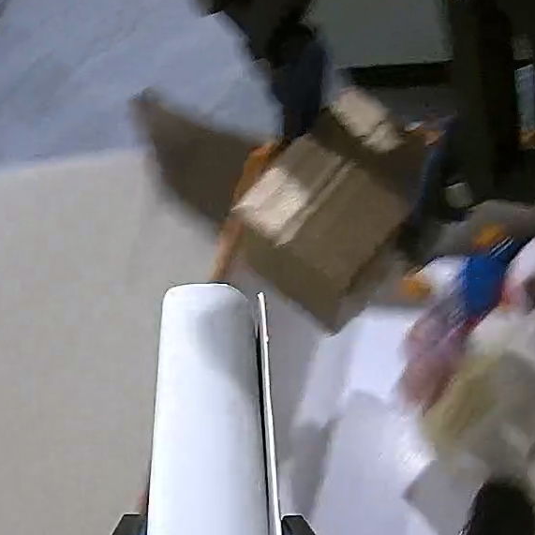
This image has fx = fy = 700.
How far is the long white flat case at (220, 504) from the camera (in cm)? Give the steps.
Actual size ≈ 2.6 cm
Edge pixels: (147, 502), (275, 506)
Apparent size = √((275 − 147)² + (506 − 502)²) = 128 px
Distance = focal length × actual size ÷ apparent size = 700 × 2.6 ÷ 128 = 14.2 cm
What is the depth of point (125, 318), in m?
0.488
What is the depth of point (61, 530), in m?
0.448
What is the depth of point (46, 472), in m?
0.472
